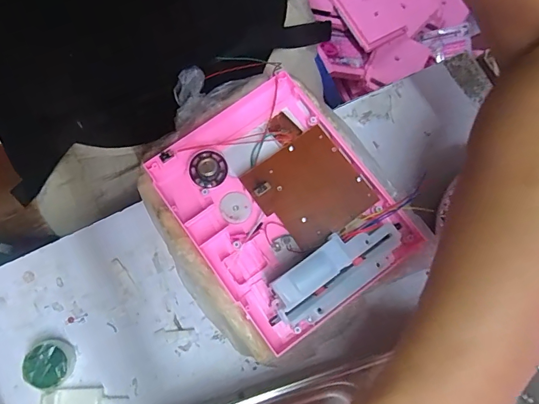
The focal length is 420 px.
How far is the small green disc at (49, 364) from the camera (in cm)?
30.7
